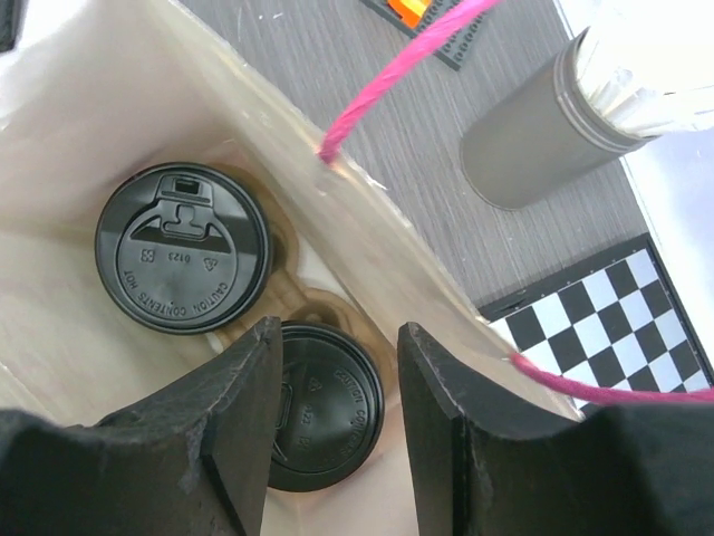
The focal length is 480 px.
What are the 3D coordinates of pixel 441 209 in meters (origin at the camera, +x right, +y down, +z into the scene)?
(0.083, -0.058, 0.477)

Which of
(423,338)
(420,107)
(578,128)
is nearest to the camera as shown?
(423,338)

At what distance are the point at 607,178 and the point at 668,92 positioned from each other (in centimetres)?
28.4

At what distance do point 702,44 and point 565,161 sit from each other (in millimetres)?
117

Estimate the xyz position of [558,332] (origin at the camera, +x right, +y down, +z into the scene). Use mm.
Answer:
(195, 62, 468)

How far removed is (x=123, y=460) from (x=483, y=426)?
0.158 feet

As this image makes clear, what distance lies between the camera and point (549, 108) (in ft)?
1.259

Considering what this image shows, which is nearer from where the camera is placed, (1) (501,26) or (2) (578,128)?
(2) (578,128)

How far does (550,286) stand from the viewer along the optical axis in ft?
1.571

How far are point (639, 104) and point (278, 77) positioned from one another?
29.7 cm

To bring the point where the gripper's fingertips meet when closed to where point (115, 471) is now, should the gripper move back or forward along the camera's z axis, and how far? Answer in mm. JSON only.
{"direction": "back", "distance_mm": 103}

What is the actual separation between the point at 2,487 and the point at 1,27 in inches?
4.83

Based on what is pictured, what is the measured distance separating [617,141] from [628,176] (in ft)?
0.836

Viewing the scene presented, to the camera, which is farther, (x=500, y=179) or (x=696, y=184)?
(x=696, y=184)

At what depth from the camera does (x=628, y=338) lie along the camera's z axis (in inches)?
19.61

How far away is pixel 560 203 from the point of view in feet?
1.756

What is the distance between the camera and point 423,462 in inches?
3.91

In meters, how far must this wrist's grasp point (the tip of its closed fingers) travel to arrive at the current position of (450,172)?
0.375

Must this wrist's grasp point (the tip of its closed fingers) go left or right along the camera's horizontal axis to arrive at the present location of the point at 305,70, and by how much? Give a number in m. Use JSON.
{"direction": "left", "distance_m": 0.044}

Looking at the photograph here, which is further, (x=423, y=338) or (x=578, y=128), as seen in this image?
(x=578, y=128)

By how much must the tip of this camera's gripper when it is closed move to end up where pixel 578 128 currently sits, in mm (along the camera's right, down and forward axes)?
(176, -127, 225)

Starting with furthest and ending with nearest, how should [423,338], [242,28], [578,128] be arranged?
[242,28], [578,128], [423,338]

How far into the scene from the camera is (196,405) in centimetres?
8.2

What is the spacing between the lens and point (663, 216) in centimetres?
58.4

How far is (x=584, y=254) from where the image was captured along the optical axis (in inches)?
20.87

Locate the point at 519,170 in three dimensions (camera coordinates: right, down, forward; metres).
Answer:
(0.147, -0.089, 0.441)

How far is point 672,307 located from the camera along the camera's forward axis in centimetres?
53.2
